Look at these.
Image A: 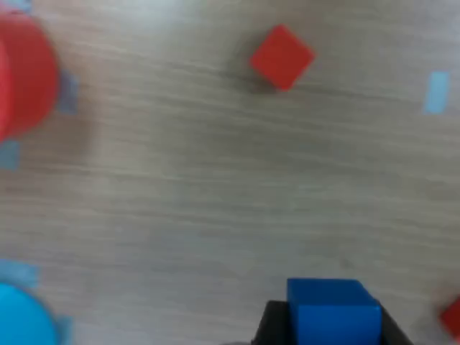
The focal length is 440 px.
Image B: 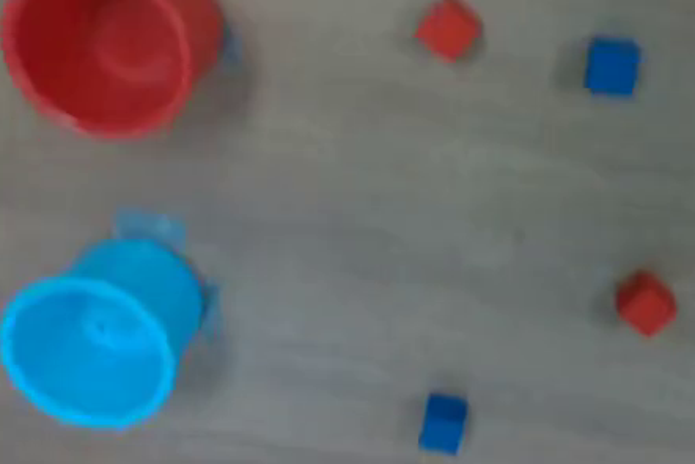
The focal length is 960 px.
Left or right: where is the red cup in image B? Left
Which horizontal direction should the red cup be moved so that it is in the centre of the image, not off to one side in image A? Right
